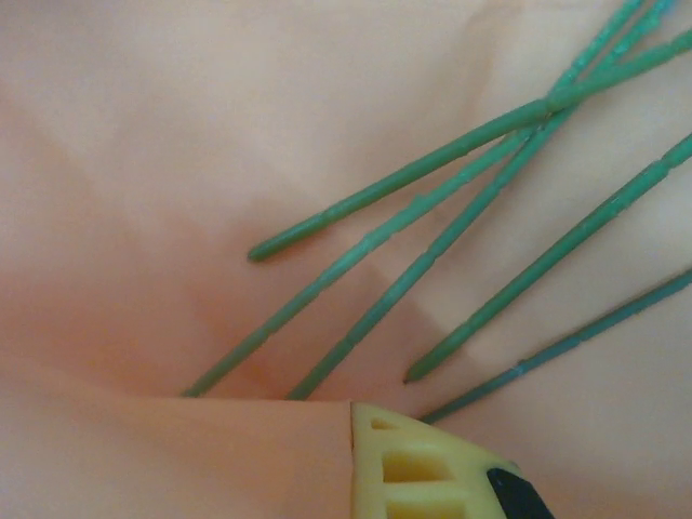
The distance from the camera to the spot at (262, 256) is 18 cm.
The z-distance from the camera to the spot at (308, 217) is 17 cm.
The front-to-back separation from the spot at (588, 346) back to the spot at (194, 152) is 5 cm.
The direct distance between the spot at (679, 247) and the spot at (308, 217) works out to 13 cm.
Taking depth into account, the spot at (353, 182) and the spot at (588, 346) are 10 cm apart.
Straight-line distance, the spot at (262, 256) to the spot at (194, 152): 6 cm.
